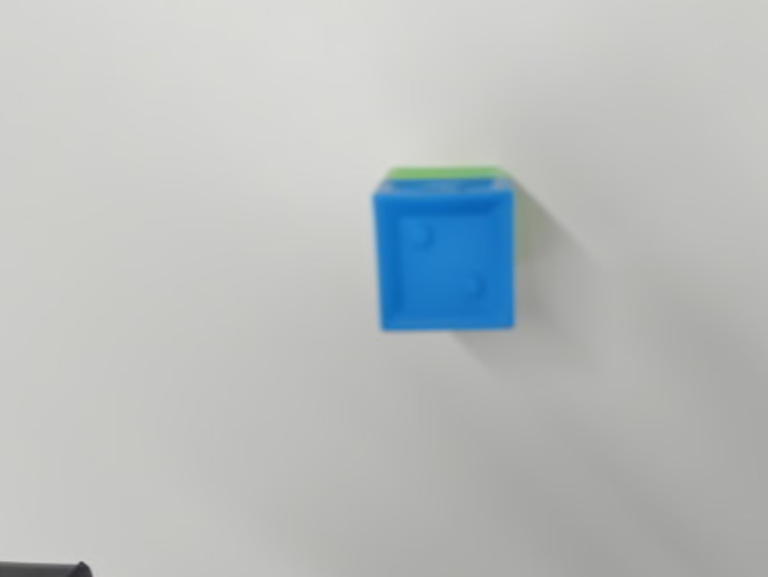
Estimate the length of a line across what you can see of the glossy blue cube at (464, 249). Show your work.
Real size ≈ 5.2 cm
Edges: (377, 249), (513, 249)
Size in the image = 513 − 377 = 136 px
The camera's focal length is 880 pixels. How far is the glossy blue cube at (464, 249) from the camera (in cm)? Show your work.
Distance from the camera = focal length × real size ÷ size in the image = 880 × 5.2 ÷ 136 = 33.6 cm
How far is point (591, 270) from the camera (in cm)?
44.7
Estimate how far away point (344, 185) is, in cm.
43.4
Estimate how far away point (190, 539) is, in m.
0.486
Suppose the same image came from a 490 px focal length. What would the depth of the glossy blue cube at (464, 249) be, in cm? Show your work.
Distance from the camera = focal length × real size ÷ size in the image = 490 × 5.2 ÷ 136 = 18.7 cm
